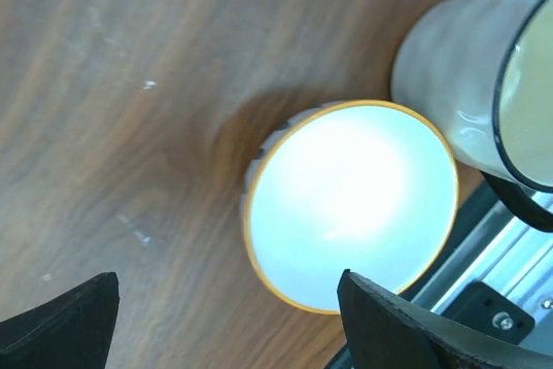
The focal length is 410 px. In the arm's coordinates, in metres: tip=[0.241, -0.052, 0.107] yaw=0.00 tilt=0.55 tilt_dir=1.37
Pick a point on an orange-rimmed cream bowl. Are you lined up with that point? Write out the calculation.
Orange-rimmed cream bowl: pixel (352, 207)
Where the gripper would land: (208, 208)
Offset right in the picture: about 0.085 m
Offset up in the picture: about 0.001 m
Picture right, in the arm's axes = (cos(yaw), sin(yaw)) = (cos(0.00), sin(0.00)) = (1.000, 0.000)
Picture up, in the arm's axes = (-sin(yaw), cos(yaw)) = (0.000, 1.000)
Move = offset right * picture right + offset up * picture up = 0.085 * (1.000, 0.000) + 0.001 * (0.000, 1.000) = (0.085, 0.001) m
Goal = tip + move = (0.241, -0.052) + (0.085, 0.001) = (0.326, -0.051) m
Distance to move = sqrt(0.085^2 + 0.001^2) = 0.085 m
Lined up (within 0.02 m)? 0.085 >= 0.02, so no
